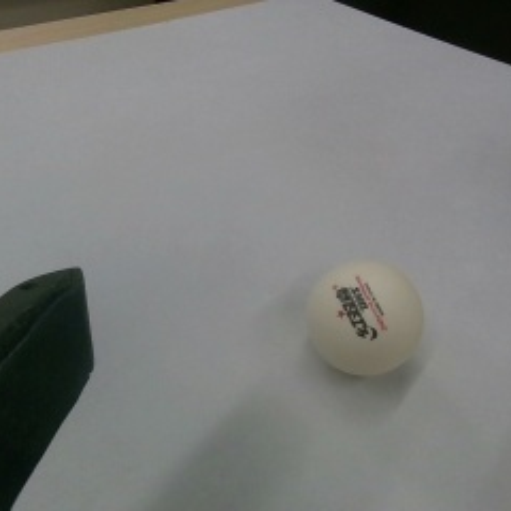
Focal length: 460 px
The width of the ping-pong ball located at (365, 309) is 36mm.
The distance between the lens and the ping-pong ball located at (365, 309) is 143mm.
